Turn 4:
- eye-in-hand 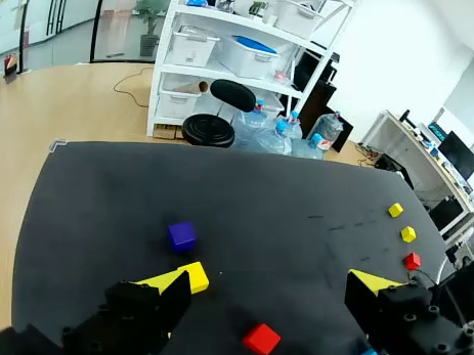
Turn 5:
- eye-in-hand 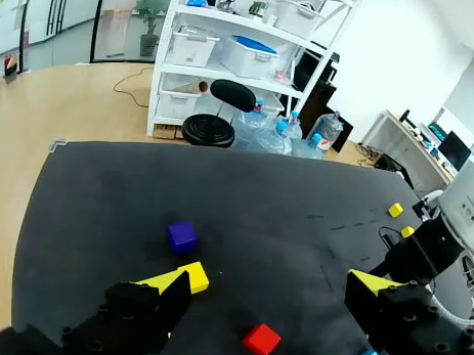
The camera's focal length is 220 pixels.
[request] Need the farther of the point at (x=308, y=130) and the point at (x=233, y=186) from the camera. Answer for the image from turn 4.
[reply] point at (x=308, y=130)
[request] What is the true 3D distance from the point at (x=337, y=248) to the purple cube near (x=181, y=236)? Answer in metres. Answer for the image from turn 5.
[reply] 0.284
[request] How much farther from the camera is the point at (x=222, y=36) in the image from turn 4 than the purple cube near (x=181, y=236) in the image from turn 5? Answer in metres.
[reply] 1.117
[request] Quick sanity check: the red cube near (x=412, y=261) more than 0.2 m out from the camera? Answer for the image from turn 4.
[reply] Yep.
